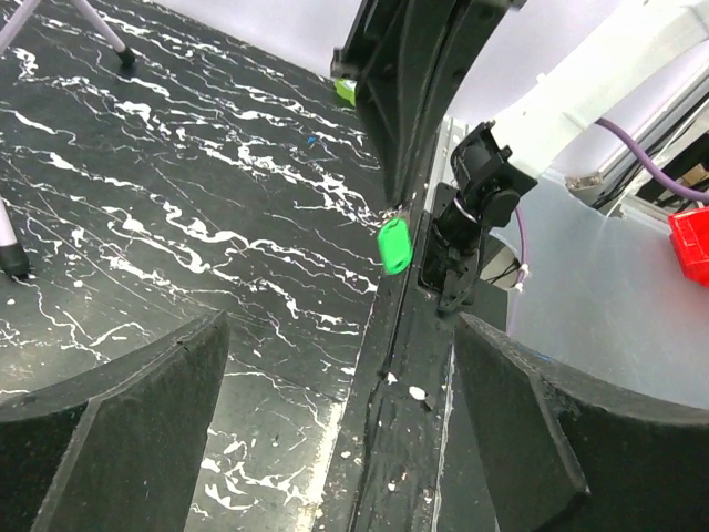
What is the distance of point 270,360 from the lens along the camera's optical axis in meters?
0.389

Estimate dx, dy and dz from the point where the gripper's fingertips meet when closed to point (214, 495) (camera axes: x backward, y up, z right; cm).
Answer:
(-16.3, -14.6, -9.4)

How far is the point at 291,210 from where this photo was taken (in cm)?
50.8

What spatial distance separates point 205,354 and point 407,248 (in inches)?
6.35

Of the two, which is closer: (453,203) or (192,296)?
(192,296)

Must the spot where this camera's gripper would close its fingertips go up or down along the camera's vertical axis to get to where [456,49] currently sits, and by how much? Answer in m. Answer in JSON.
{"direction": "up", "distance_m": 0.133}

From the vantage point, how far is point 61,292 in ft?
1.198

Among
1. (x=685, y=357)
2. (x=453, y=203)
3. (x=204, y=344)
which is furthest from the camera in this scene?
(x=685, y=357)

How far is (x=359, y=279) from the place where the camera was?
0.478m

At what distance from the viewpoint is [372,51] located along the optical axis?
0.260 metres

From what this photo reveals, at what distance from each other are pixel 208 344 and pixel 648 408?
10.4 centimetres

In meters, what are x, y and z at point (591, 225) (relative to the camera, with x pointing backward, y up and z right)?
(-0.700, 0.072, 0.398)

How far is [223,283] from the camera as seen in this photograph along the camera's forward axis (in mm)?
421

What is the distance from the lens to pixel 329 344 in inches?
16.47

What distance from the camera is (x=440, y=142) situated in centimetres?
70.3

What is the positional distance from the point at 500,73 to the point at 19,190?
2.166ft

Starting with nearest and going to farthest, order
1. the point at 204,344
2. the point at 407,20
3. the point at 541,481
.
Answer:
the point at 541,481 → the point at 204,344 → the point at 407,20

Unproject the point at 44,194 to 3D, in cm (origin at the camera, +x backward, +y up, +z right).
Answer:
(-41.6, 7.3, -29.2)

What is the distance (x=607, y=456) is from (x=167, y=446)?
0.284ft

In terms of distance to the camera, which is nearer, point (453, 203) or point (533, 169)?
point (533, 169)

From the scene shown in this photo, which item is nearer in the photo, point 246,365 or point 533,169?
point 246,365

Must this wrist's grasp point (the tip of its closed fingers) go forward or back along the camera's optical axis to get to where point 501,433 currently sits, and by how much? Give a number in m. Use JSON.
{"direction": "back", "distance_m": 0.045}

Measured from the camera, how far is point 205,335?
0.123 m

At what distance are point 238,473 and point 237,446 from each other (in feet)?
0.067

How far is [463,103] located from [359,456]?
0.597 metres

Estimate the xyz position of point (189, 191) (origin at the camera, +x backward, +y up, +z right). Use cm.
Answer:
(-47.6, 8.6, -17.2)

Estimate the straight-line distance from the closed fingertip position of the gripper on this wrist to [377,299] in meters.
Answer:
0.324
